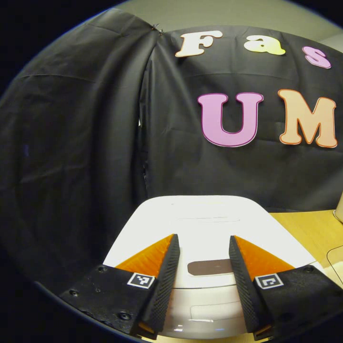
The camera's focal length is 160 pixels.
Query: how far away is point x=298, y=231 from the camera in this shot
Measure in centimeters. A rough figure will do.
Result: 34
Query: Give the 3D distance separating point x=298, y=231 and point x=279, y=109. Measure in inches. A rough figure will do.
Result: 22
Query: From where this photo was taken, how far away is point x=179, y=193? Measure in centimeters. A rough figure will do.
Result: 71
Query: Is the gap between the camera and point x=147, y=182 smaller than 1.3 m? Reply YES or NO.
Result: YES
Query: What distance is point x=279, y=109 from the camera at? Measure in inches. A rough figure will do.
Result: 19
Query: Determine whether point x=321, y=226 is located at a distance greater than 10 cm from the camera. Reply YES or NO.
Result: YES
